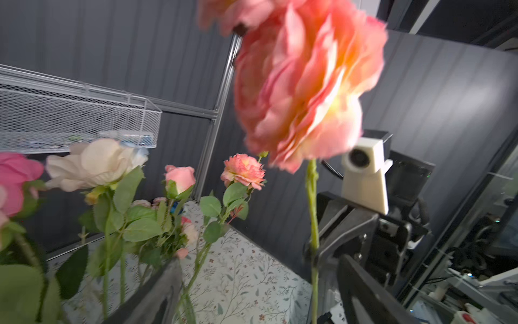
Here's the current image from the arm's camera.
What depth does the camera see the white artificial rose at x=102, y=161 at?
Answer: 21.4 cm
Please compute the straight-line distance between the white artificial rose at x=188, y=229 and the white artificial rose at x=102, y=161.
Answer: 57.2 cm
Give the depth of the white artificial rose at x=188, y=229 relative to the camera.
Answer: 72.0 cm
